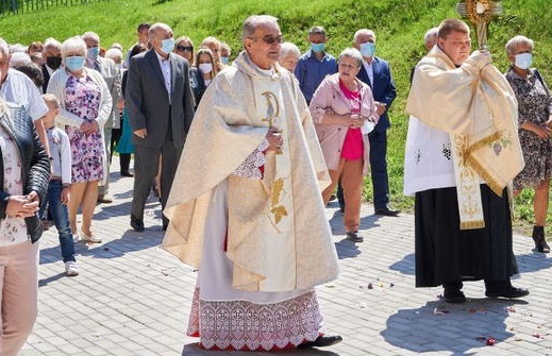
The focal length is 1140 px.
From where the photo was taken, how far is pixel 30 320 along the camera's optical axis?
238 inches

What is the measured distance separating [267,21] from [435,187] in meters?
2.09

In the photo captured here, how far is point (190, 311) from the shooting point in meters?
7.92

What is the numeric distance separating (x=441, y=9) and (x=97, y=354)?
531 inches

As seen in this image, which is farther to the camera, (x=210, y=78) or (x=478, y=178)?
(x=210, y=78)

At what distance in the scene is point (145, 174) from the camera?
40.0 ft

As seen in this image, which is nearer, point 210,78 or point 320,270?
point 320,270

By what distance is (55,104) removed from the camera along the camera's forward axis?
961cm

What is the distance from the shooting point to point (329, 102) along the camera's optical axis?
37.3 feet

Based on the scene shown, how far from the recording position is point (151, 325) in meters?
8.36

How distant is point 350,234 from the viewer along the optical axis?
11528mm

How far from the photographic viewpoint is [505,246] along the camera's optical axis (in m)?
8.77

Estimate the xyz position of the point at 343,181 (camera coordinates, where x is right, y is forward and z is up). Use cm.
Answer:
(68, 1166, -3)

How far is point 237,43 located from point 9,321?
55.2 ft

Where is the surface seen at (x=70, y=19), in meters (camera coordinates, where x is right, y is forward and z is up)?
(-5.17, 28.70, 3.99)

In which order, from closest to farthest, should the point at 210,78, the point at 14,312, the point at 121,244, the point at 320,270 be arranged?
the point at 14,312 → the point at 320,270 → the point at 121,244 → the point at 210,78

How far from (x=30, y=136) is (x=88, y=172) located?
5334mm

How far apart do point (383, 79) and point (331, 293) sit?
4370mm

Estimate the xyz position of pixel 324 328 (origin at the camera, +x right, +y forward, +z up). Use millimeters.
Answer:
(328, 7669, -1012)

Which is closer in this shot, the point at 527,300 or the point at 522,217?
the point at 527,300

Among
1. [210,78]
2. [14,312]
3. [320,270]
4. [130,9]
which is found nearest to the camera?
[14,312]

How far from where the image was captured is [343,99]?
447 inches

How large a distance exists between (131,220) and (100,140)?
1.24m
